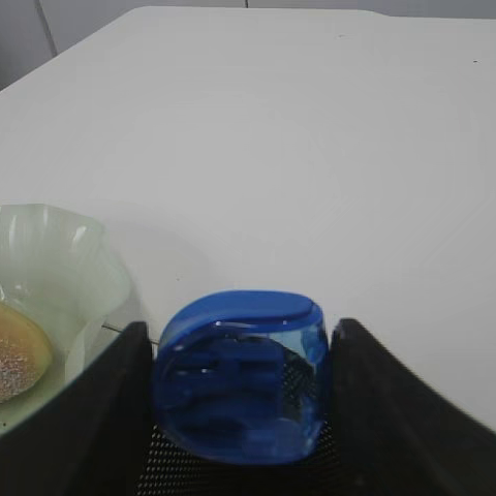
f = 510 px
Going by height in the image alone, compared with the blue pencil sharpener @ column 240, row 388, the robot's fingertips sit higher.
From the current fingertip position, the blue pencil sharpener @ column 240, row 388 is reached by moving 0 mm right, 6 mm down and 11 mm back.
